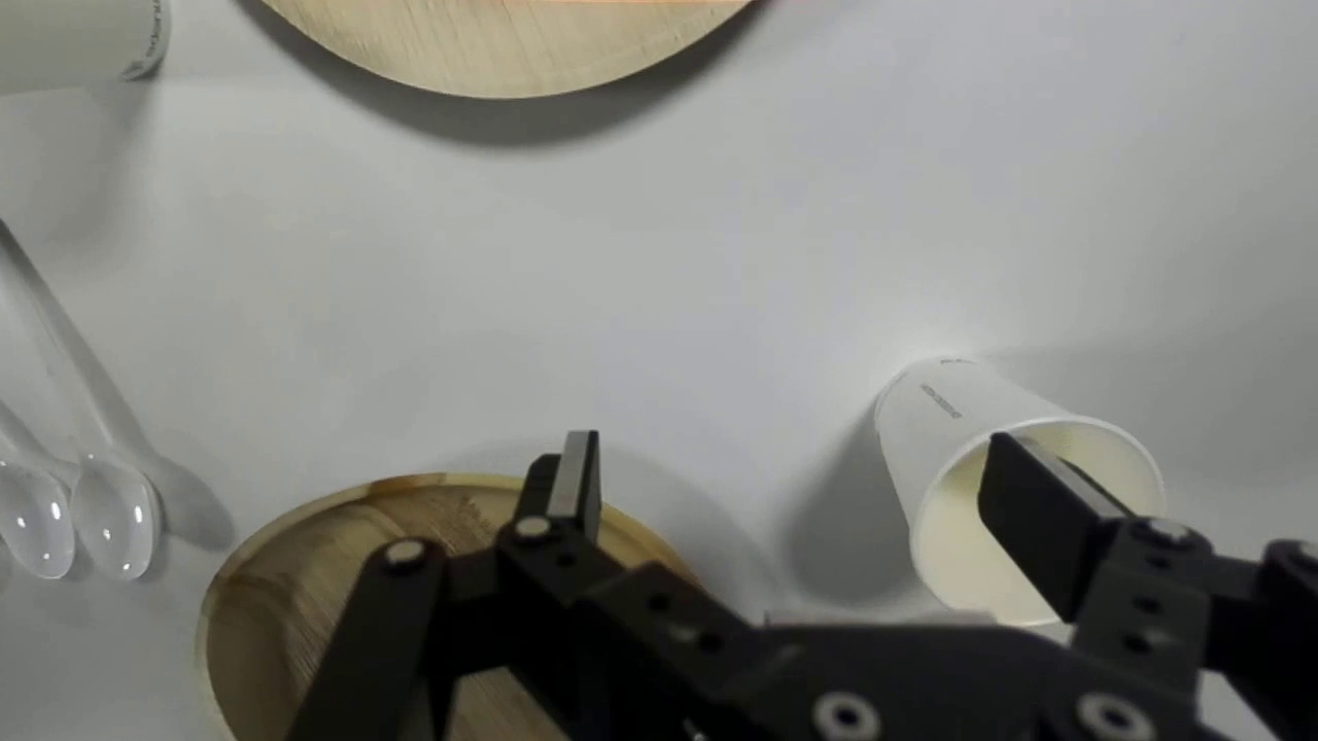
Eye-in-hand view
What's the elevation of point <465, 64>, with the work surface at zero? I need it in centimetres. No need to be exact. 2
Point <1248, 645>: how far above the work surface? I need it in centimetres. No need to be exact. 20
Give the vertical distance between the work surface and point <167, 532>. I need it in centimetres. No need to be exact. 0
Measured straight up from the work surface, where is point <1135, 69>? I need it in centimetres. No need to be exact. 0
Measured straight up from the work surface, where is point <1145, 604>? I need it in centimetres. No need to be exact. 21
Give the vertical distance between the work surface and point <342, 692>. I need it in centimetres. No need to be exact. 23
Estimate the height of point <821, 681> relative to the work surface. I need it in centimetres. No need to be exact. 23
